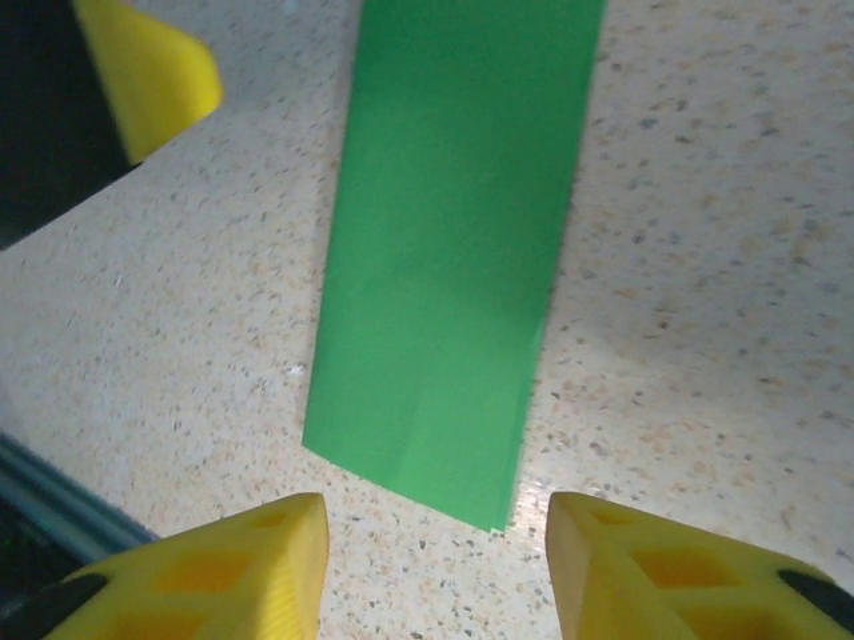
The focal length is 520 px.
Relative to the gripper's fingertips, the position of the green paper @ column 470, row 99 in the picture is higher.
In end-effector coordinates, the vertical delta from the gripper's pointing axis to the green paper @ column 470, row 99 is 0.062 m up.
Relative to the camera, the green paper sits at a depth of 0.187 m.
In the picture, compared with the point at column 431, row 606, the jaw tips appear higher.
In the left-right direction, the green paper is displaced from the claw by 0.013 m right.
